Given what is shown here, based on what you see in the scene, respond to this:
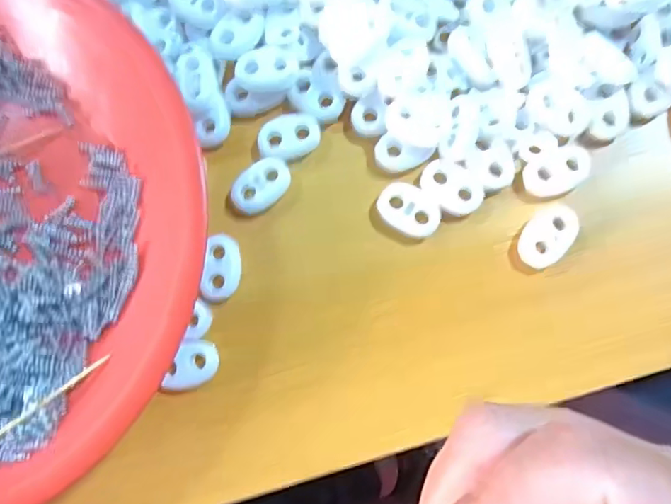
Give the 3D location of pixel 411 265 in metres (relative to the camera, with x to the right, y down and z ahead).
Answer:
(0.027, 0.005, 0.193)

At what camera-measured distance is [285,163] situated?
0.195 meters

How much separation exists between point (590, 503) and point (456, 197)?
0.375 feet

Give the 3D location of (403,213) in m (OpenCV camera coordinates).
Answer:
(0.024, -0.013, 0.190)

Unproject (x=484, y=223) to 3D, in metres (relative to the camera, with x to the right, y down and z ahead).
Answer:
(0.052, -0.010, 0.193)

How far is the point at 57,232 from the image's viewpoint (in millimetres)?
196

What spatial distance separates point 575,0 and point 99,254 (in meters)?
0.187

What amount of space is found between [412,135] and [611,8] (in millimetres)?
81

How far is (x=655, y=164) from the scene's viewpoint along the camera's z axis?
0.193m

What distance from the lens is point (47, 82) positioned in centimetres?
20.6

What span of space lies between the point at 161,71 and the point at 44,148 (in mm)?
59

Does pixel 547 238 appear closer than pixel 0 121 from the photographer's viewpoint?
Yes

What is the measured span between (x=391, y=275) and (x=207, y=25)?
111 mm

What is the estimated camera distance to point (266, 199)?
19.4cm

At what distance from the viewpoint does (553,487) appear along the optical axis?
0.312ft

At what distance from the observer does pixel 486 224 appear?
0.193m

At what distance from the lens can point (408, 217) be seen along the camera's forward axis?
0.190 metres

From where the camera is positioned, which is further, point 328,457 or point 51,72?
point 51,72

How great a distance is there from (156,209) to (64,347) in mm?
57

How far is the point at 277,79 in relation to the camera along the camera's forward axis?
19.2 cm
